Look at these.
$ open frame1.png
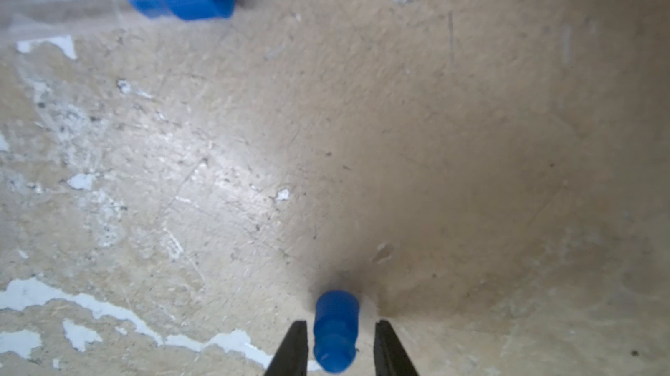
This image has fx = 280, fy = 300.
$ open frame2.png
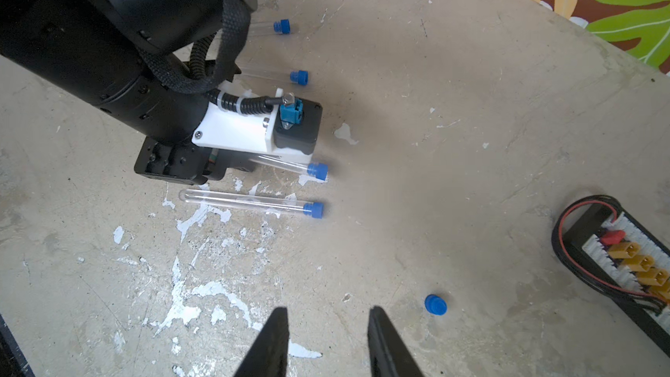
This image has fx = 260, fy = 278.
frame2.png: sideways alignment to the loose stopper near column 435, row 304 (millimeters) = right by 100
